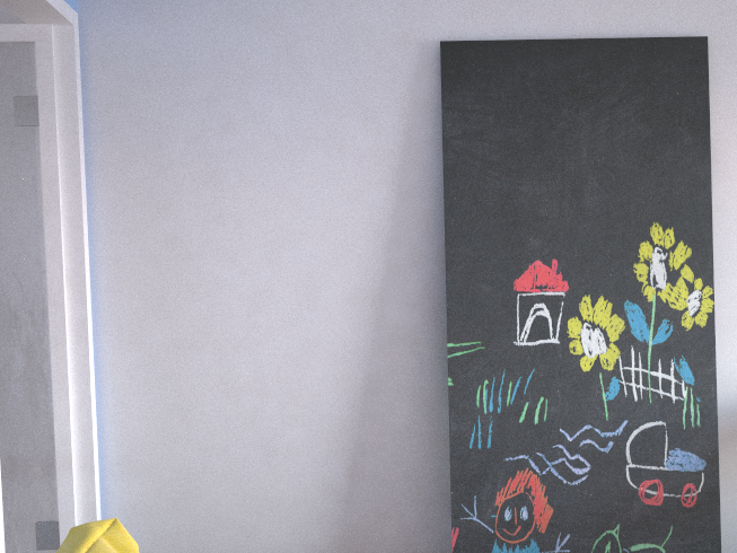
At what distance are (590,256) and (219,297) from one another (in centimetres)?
135

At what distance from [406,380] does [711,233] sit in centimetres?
121

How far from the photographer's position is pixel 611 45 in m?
3.65

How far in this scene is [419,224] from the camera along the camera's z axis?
145 inches

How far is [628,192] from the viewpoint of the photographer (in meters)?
3.59

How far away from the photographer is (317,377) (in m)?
3.67

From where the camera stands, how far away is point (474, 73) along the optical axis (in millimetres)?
3636

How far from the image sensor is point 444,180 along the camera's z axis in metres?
3.59

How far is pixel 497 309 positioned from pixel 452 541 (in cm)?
83

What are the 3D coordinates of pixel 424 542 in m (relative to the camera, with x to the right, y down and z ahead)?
(0.21, 0.99, 3.67)

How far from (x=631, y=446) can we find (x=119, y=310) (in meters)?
1.91

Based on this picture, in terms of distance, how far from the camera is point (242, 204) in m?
3.67

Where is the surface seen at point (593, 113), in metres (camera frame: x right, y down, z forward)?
(0.80, -0.58, 3.62)

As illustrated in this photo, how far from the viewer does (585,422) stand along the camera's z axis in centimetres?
351

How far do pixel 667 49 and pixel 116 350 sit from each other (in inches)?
89.1

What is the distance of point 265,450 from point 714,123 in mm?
2029

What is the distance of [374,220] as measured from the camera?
3.67 m

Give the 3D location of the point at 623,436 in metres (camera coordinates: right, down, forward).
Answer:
(0.91, 0.57, 3.50)
